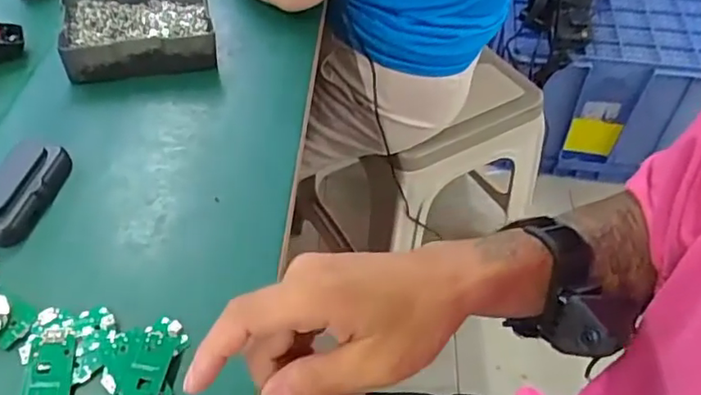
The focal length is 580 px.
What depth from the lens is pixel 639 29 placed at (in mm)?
1365

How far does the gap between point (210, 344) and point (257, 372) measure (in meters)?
0.034

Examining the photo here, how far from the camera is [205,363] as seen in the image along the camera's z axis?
0.867ft

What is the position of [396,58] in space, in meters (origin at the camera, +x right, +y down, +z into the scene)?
(0.062, -0.189, 0.793)

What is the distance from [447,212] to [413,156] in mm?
631

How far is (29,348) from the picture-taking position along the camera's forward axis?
0.395 metres

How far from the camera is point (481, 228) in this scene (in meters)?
1.544

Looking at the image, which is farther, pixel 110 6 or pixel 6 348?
pixel 110 6

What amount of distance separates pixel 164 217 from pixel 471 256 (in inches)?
11.24

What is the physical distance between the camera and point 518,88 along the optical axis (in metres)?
1.011

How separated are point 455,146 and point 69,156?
606 mm

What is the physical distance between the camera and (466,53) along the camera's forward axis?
80.6cm

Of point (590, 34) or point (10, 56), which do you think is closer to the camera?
point (10, 56)

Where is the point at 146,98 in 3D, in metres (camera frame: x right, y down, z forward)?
(-0.216, -0.105, 0.597)

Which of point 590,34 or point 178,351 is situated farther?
point 590,34

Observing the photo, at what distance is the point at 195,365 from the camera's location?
265mm

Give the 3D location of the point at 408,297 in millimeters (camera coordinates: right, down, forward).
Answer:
(27, 48, 283)

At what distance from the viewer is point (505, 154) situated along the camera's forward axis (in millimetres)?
1024

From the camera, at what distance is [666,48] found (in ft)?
4.347

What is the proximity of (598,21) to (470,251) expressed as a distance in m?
1.205

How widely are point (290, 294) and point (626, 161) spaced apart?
1.394m

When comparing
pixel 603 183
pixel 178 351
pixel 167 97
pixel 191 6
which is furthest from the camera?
pixel 603 183

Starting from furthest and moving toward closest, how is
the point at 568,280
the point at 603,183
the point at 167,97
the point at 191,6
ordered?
the point at 603,183, the point at 191,6, the point at 167,97, the point at 568,280
